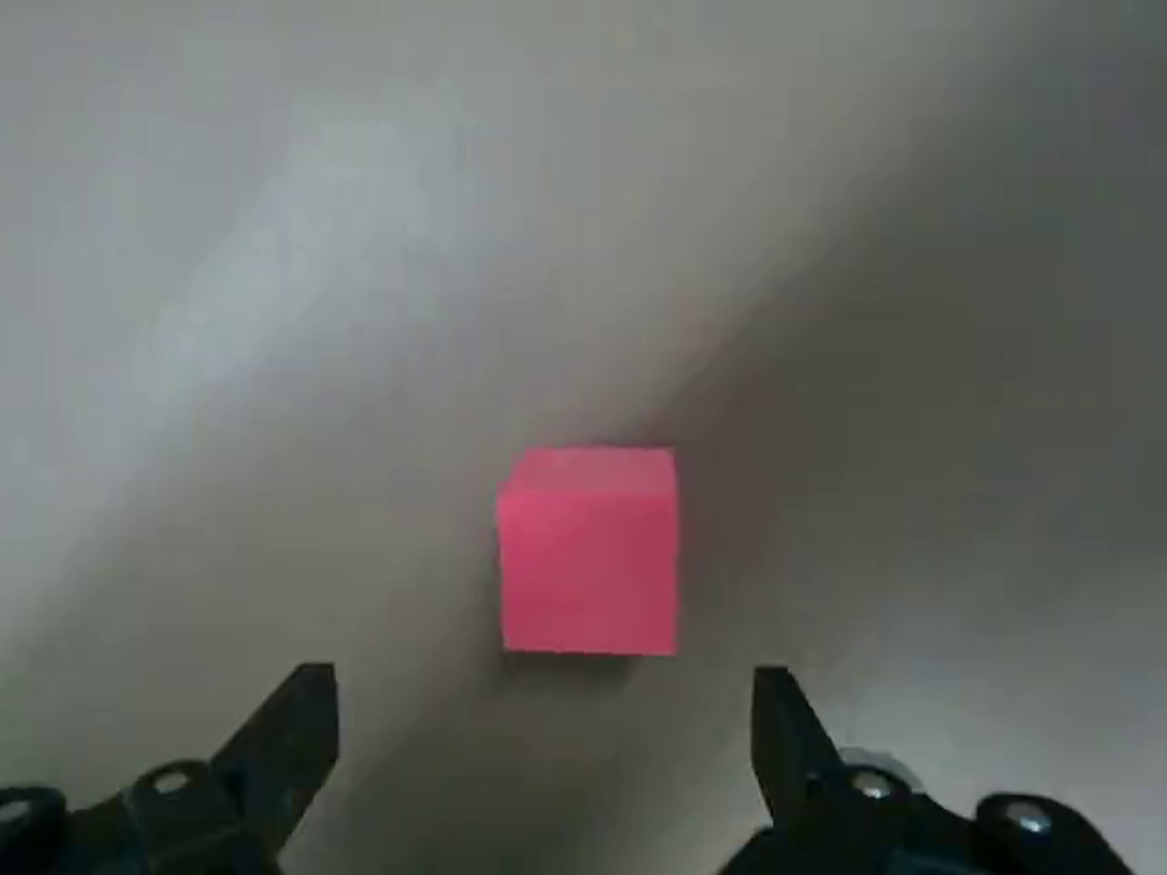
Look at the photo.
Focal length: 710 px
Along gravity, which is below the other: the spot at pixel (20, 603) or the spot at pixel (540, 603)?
The spot at pixel (20, 603).

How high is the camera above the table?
10.9 in.

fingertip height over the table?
5.5 in.

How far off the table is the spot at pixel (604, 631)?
2.5 in.

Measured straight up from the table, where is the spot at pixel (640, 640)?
2.5 in.

